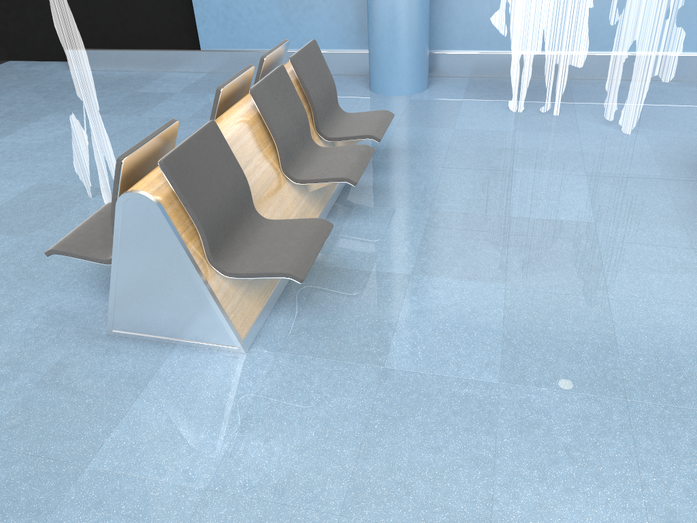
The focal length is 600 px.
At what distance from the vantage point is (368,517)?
6.63 ft

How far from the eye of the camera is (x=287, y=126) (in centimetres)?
344

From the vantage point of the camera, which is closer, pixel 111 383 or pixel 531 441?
pixel 531 441

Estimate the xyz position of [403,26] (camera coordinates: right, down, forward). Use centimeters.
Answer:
(50, -214, 550)

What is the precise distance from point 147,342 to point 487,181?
248 centimetres

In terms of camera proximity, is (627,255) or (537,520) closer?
(537,520)

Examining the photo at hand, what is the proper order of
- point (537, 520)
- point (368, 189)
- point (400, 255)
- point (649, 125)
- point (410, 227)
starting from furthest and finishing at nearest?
point (649, 125) → point (368, 189) → point (410, 227) → point (400, 255) → point (537, 520)

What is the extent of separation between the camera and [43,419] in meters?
2.48

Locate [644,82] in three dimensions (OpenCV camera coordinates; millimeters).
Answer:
(2194, -1330, 4477)

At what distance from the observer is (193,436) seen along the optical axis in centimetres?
236

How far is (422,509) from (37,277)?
254 cm

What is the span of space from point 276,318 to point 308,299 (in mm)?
209

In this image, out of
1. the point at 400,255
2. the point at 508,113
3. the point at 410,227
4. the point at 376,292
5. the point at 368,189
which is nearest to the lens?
the point at 376,292

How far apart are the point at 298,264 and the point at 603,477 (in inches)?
56.1

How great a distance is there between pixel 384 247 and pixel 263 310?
872 millimetres

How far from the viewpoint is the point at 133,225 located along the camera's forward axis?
8.27ft

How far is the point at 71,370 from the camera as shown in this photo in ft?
8.94

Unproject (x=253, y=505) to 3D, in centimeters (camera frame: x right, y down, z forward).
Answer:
(-33, 84, 208)

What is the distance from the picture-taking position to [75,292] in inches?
128

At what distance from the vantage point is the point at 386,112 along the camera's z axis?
422cm

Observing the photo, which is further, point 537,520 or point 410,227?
point 410,227

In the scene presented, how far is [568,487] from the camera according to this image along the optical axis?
6.82 ft

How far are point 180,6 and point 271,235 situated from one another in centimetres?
524
